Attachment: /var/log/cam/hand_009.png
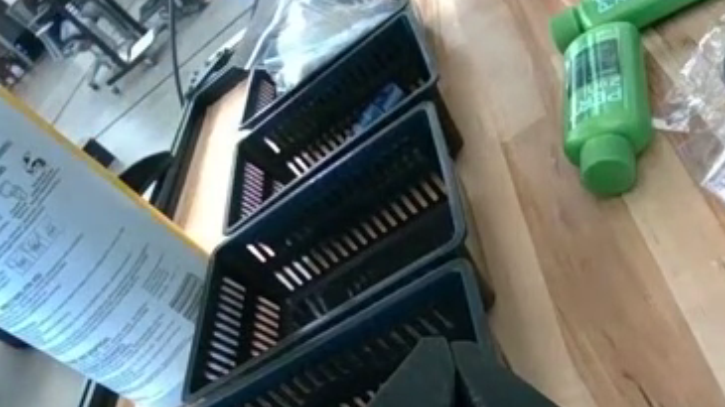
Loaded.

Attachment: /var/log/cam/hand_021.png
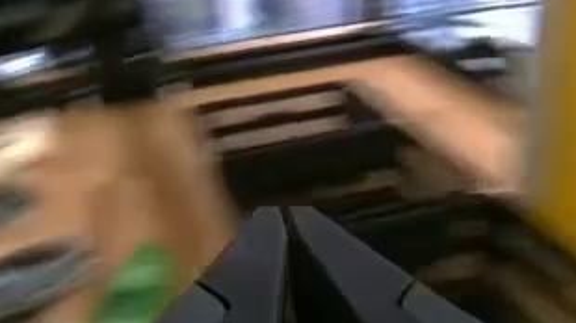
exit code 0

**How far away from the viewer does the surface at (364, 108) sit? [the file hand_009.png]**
Approximately 46.3 cm.

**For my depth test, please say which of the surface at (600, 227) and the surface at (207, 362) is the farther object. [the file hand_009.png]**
The surface at (207, 362).

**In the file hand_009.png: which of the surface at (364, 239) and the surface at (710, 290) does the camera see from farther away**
The surface at (364, 239).

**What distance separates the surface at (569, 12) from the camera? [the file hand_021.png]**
Approximately 31.2 cm.

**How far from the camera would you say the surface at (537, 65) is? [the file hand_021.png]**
Approximately 34.7 cm.

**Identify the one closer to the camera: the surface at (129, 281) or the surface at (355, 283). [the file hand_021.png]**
The surface at (355, 283).

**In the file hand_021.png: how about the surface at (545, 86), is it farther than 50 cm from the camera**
No.

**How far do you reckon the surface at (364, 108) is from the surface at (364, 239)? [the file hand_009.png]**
Approximately 12.2 cm.

